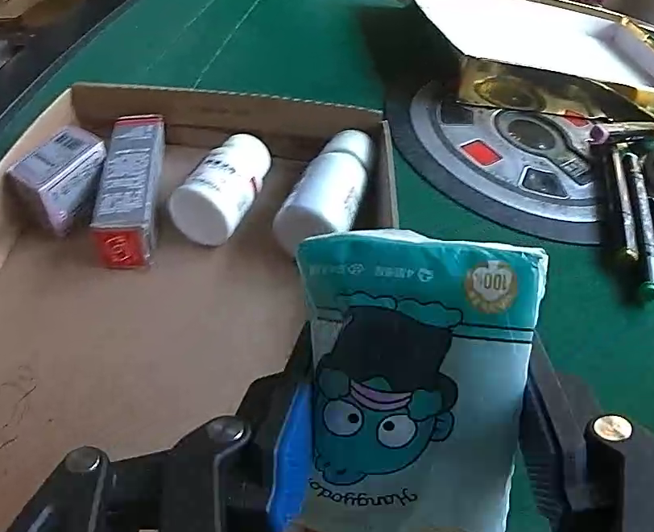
**Question:** Looking at this photo, what's the depth of point (x=319, y=396) (m)? Answer in JSON.
**Answer:** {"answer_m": 0.099}

**Question:** Between point (x=41, y=6) and point (x=329, y=114), what's the distance (m)? Answer in JSON.
**Answer:** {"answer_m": 1.283}

**Question:** In terms of depth, which comes first from the camera: point (x=250, y=303) or point (x=329, y=114)? Answer in JSON.
**Answer:** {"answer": "point (x=250, y=303)"}

**Question:** Of the two, point (x=57, y=255) and point (x=575, y=512), which one is farther back? Answer in JSON.
**Answer:** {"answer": "point (x=57, y=255)"}

**Question:** does the camera sit more than 2 metres from point (x=41, y=6)
Answer in JSON.
**Answer:** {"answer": false}

**Question:** For this image, determine the depth of point (x=230, y=7). [m] Answer in JSON.
**Answer:** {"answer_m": 0.456}

**Question:** So how far is point (x=575, y=512) from point (x=250, y=303) (m)? Answer in JSON.
**Answer:** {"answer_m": 0.177}

